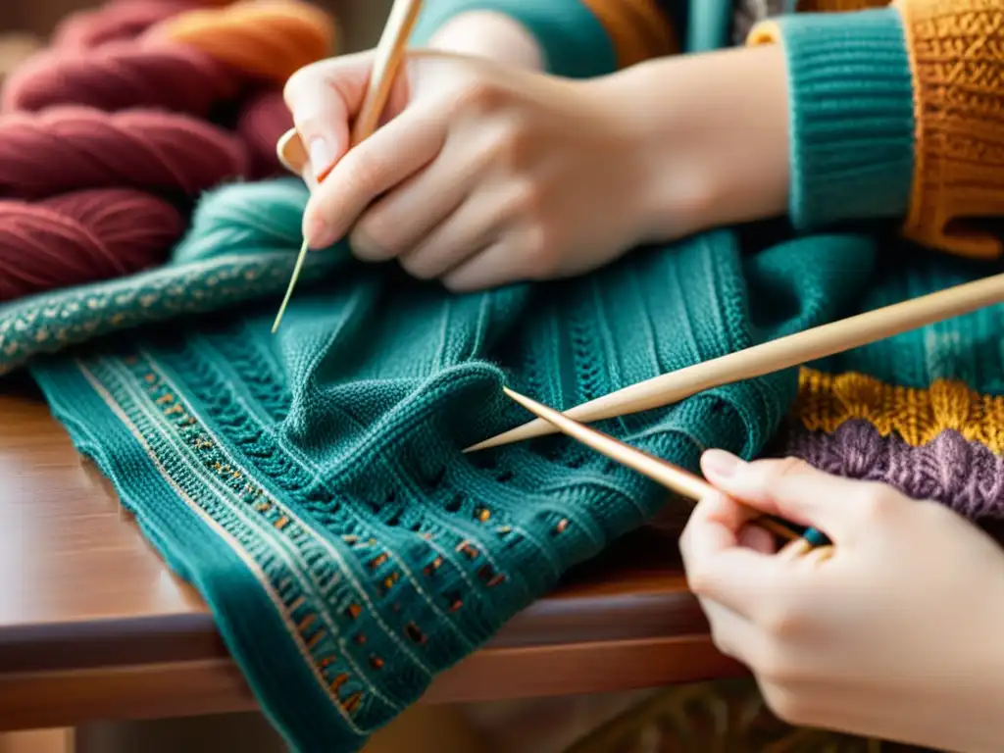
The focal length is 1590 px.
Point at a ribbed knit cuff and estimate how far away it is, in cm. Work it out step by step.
Position in the image: (847, 115)
Edges: (837, 14), (855, 219)
Span in the image = √((855 − 837)² + (219 − 14)²) = 206 px
Actual span ≈ 8.1 cm
Distance from the camera = focal length × actual span ÷ span in the image = 1590 × 8.1 ÷ 206 = 62.5 cm
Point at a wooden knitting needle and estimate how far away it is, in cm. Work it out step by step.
Position in the image: (656, 469)
Edges: (502, 387), (812, 547)
Span in the image = √((812 − 502)² + (547 − 387)²) = 349 px
Actual span ≈ 11.1 cm
Distance from the camera = focal length × actual span ÷ span in the image = 1590 × 11.1 ÷ 349 = 50.6 cm
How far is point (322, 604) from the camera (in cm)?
48.5
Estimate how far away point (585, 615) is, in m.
0.51
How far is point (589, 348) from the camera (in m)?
0.60
